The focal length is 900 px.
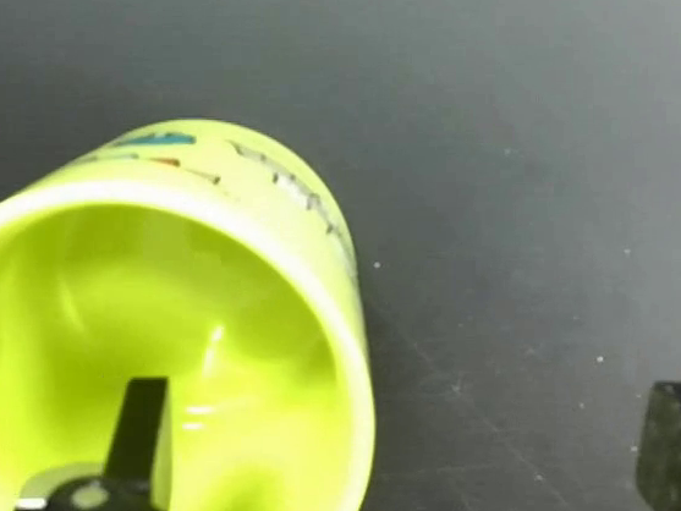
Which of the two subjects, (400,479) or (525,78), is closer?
(525,78)

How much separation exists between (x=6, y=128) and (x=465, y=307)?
0.13 metres

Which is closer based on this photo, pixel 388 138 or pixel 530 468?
pixel 388 138

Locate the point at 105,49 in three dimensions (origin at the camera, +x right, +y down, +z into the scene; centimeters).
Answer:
(-6.0, -5.2, 22.7)

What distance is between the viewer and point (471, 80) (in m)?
0.23

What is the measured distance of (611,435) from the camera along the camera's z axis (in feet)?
0.84

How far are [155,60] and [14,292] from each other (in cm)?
7.0

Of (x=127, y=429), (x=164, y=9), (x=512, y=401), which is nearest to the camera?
(x=127, y=429)

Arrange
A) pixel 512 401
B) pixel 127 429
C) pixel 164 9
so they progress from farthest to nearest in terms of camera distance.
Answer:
pixel 512 401, pixel 164 9, pixel 127 429

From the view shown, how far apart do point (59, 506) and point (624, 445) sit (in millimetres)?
188

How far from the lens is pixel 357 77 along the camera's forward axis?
0.753 feet

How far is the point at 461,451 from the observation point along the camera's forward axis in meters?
0.26

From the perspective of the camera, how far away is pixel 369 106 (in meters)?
0.23

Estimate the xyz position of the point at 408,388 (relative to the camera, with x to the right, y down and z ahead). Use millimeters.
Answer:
(19, 37, 252)

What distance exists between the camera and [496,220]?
0.785ft

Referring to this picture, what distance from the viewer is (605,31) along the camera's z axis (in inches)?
8.94

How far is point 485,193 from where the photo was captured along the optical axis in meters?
0.24

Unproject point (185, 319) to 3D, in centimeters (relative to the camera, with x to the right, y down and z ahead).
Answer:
(-4.2, 1.7, 23.8)

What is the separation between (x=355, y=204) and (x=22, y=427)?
0.10 meters

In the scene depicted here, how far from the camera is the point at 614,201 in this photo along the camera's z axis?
0.781 feet

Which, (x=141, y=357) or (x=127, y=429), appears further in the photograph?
(x=141, y=357)

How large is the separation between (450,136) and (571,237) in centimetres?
4.1

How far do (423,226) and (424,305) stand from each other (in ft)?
0.07
